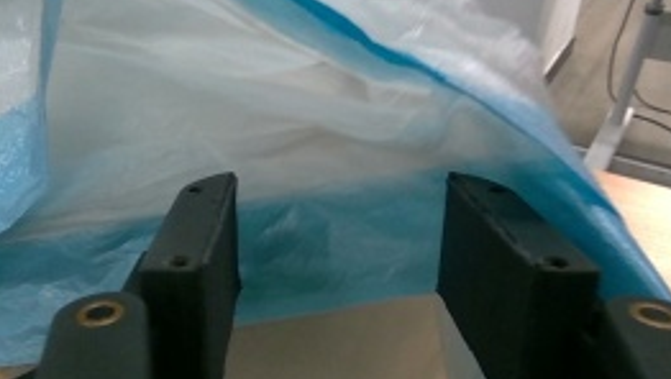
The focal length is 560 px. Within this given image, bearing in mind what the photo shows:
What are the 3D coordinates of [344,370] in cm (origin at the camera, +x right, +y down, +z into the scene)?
(0.4, 10.2, 31.8)

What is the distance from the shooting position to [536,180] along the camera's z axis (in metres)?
0.099

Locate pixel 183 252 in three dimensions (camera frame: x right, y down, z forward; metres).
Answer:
(-0.021, 0.009, 0.075)

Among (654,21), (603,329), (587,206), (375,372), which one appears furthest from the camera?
(654,21)

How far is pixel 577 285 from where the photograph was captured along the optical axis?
0.242 ft

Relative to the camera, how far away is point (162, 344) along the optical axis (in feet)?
0.239

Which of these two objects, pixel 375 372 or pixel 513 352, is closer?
pixel 513 352

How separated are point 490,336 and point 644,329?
0.024 metres

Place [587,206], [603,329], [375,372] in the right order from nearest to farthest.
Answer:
1. [603,329]
2. [587,206]
3. [375,372]

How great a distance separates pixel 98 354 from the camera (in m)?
0.059

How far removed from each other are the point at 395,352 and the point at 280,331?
7.0cm

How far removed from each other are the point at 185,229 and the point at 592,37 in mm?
2785

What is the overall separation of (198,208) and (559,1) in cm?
202.3

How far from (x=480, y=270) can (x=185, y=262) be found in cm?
4.6

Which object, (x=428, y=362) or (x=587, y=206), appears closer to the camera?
(x=587, y=206)

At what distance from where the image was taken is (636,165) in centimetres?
167.2

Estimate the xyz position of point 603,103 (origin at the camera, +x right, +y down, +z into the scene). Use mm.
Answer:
(916, -296, 1985)

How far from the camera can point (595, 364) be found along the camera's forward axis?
2.86 inches

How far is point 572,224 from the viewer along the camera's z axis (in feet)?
0.311

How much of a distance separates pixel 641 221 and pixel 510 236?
0.414 meters

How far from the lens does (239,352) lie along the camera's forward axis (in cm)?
32.5

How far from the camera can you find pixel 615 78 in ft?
7.045
